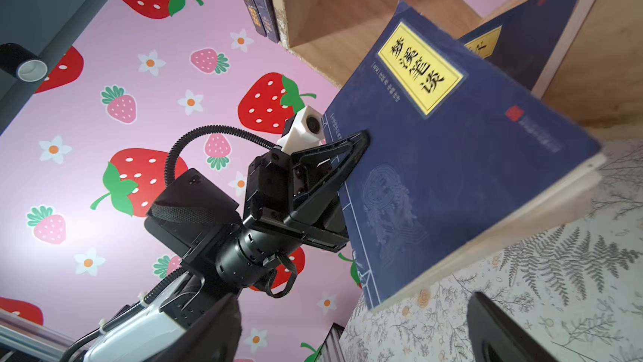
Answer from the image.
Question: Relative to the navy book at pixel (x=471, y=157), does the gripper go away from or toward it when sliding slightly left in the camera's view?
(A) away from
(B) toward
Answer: (A)

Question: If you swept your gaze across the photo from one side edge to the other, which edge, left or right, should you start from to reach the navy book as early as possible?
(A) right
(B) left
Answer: (A)

